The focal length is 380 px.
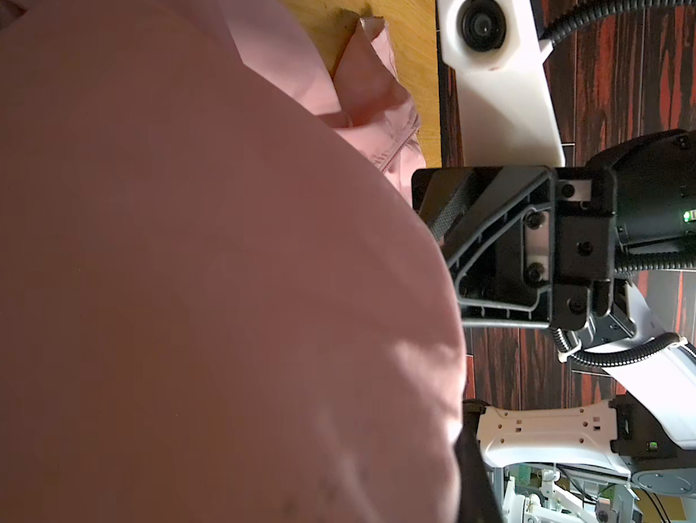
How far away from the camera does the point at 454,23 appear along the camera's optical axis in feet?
0.46

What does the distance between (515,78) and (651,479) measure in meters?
0.45

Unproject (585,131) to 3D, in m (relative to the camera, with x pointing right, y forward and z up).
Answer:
(0.441, 0.627, 0.228)

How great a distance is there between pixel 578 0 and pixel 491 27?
672mm

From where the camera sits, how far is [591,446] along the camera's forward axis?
0.42m

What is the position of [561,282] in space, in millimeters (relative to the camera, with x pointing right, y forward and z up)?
(92, 151, -9)

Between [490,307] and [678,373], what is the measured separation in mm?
265

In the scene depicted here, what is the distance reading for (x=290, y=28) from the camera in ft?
0.98

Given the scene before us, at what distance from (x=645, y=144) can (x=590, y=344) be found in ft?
0.48

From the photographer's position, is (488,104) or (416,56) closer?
(488,104)

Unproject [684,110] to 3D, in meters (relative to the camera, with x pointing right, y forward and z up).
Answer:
(0.575, 0.533, 0.244)

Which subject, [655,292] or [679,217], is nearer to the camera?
[679,217]

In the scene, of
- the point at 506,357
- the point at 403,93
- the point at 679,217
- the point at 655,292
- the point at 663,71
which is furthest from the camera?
the point at 506,357

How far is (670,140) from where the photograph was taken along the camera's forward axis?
172mm

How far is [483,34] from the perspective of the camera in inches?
5.43

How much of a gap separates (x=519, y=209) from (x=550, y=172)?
0.85 inches

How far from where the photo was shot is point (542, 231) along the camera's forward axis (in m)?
0.15

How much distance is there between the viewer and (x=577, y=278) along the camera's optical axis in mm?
150

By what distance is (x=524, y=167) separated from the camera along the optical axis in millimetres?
149

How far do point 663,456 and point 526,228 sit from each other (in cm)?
38.6

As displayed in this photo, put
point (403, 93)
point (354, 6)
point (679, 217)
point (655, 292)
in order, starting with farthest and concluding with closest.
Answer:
point (655, 292) > point (354, 6) > point (403, 93) > point (679, 217)

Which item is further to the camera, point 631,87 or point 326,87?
point 631,87

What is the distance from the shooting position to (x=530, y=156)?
16.0 cm
